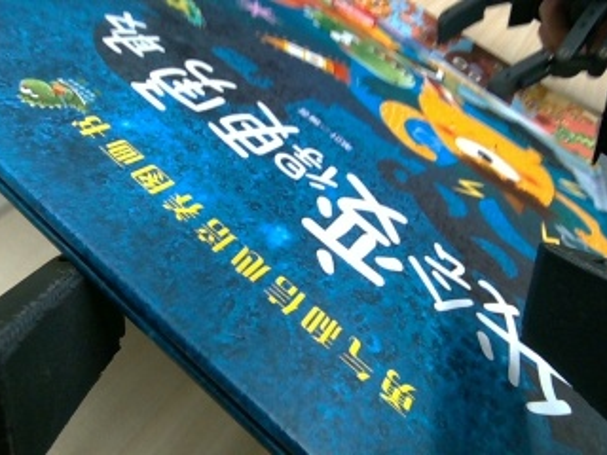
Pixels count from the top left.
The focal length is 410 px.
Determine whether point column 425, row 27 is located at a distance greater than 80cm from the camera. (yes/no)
No.

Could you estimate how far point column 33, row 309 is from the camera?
Approximately 5.9cm.

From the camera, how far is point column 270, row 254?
Approximately 8.9cm.

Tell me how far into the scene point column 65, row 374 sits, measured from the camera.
Approximately 6.6cm.

